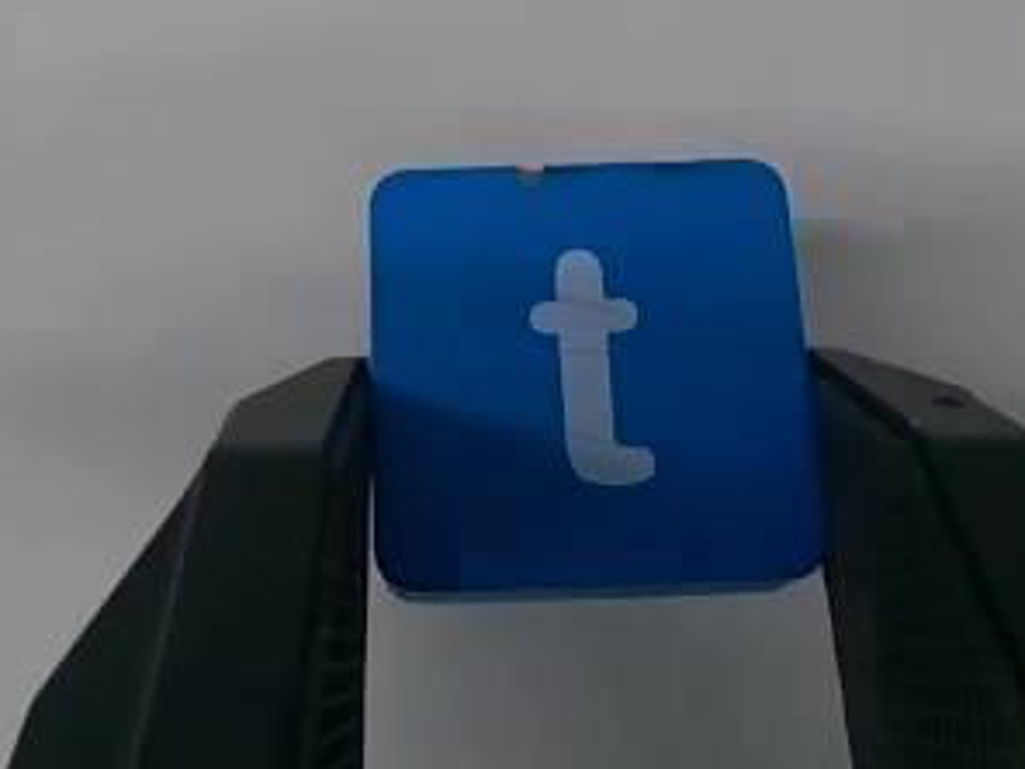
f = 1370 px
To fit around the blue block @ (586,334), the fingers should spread 0.030 meters.
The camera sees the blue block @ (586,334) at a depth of 0.096 meters.
